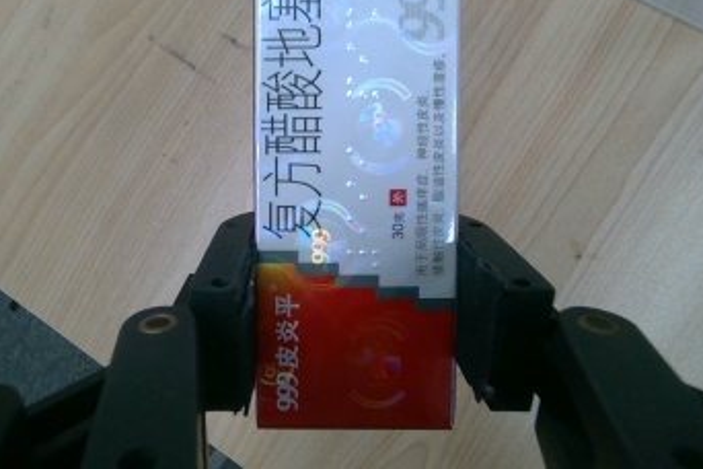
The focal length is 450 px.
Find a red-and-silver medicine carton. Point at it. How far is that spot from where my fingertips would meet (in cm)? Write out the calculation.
Where the fingertips would meet: at (340, 252), depth ≈ 11.4 cm
Red-and-silver medicine carton: at (358, 31), depth ≈ 7.5 cm
Ahead = object depth − fingertip depth = 7.5 − 11.4 = -3.9 cm
Right of the fingertips ≈ 0.0 cm
Down from the fingertips ≈ -4.0 cm
Total distance = √(ahead² + right² + down²) = √((-3.9)² + 0.0² + (-4.0)²) = 5.6 cm
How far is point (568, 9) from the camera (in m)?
0.188
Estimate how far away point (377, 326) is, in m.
0.079
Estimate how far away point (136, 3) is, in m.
0.217
